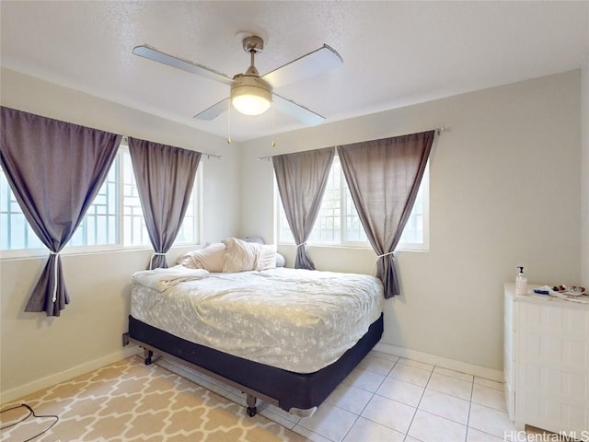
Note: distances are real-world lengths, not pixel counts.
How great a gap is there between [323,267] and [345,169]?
121 cm

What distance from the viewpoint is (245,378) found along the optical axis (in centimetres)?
199

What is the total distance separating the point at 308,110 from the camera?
2162mm

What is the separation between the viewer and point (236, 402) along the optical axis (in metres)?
2.15

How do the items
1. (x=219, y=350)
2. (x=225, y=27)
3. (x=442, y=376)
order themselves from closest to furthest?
(x=225, y=27) → (x=219, y=350) → (x=442, y=376)

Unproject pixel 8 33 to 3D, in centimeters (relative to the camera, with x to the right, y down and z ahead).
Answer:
(-187, -123, 181)

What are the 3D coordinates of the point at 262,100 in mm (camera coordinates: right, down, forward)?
(-206, -781, 1793)

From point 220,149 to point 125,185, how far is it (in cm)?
139

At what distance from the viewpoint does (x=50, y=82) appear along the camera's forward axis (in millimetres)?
2418

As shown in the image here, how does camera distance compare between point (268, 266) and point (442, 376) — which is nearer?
point (442, 376)

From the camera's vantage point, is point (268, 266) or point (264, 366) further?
point (268, 266)

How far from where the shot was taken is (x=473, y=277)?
8.43ft

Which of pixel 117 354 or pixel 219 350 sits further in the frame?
pixel 117 354

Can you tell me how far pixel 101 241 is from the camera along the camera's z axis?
2838mm

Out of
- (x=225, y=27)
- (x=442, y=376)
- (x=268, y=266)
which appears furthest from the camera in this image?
(x=268, y=266)

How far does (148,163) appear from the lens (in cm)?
304

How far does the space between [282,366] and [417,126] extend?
2.57 metres

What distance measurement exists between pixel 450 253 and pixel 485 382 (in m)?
1.14

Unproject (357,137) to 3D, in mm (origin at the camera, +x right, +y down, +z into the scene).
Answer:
(730, -965, 3195)

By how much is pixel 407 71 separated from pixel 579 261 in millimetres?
2031

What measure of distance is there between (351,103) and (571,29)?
63.1 inches

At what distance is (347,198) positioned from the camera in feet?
11.0

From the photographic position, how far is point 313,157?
11.3ft
